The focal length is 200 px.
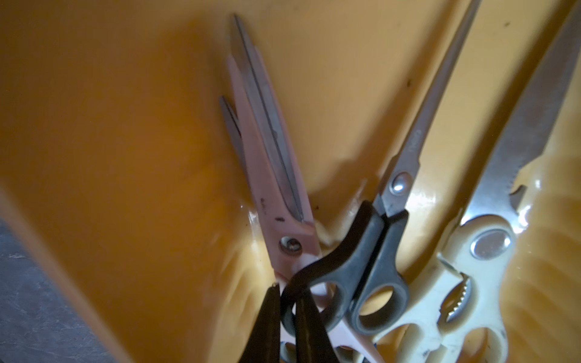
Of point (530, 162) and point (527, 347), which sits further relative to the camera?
point (527, 347)

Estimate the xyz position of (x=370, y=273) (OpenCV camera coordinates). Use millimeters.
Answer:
(34, 37, 85)

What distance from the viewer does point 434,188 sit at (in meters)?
0.09

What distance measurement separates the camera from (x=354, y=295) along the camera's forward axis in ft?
0.30

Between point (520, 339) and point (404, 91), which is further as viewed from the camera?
point (520, 339)

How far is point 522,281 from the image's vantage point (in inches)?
3.90

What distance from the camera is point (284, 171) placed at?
8.5cm

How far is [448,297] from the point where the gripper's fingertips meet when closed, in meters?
0.08

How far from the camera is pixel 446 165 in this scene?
0.09m

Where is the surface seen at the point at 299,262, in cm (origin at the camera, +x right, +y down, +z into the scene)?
(0.5, 3.5, 9.2)

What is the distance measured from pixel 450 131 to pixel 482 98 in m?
0.01

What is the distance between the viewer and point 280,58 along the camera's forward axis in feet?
0.25

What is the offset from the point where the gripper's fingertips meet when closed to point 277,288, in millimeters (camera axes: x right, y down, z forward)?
(-5, -6, -5)

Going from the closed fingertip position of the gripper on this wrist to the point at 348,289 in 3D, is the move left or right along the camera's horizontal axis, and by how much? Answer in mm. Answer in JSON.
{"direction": "right", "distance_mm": 25}

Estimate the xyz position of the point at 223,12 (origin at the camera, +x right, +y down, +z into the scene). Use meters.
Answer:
(-0.023, -0.056, 0.072)

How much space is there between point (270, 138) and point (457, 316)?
0.396 feet

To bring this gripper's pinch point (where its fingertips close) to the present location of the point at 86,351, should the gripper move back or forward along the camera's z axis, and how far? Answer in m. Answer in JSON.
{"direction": "forward", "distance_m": 0.099}

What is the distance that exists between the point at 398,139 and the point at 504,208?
0.05 m

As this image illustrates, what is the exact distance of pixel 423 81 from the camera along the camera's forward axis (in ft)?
0.25

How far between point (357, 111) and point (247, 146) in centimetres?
4.6

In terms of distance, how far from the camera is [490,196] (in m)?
0.08

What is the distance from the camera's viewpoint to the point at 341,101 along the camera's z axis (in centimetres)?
8.1

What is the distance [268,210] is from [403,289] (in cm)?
7.3

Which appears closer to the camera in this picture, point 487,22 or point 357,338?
point 487,22

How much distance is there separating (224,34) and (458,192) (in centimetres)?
11.6
